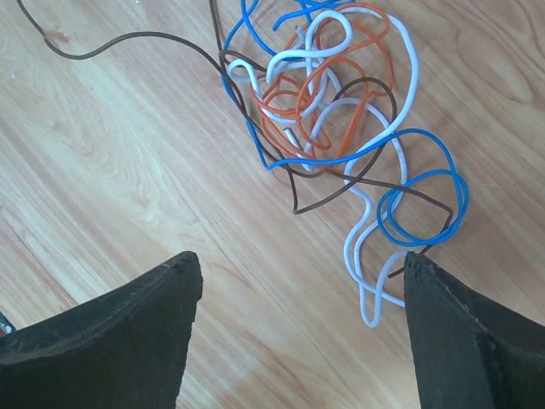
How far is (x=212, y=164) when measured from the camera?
25.6cm

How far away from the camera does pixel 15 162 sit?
31.7cm

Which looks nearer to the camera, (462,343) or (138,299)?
(462,343)

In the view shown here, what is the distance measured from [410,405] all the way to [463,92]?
0.170 metres

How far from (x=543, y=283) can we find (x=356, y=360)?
10.8 centimetres

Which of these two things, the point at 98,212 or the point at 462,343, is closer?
the point at 462,343

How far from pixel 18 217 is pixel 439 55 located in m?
0.297

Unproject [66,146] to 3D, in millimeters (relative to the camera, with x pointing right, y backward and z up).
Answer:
(-130, -295, 37)

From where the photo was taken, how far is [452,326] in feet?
0.291

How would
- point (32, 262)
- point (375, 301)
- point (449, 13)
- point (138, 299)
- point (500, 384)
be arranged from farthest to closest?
point (32, 262) → point (375, 301) → point (449, 13) → point (138, 299) → point (500, 384)

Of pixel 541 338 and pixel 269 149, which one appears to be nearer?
pixel 541 338

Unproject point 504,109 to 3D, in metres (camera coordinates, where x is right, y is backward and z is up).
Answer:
(0.104, -0.189, 0.042)

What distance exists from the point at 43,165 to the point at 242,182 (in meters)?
0.146

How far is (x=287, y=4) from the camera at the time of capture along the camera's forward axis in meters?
0.218

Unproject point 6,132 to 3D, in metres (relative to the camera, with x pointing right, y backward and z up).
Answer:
(-0.177, -0.313, 0.048)

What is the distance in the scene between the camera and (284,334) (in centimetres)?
26.2

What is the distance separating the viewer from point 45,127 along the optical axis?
0.299 meters

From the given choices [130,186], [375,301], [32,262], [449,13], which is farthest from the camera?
[32,262]

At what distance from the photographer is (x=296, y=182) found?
23.8 cm

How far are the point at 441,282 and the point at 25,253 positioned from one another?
0.316m

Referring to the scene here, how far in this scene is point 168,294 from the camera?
122 millimetres

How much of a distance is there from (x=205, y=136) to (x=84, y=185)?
98 millimetres

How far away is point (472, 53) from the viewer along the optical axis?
0.190 metres
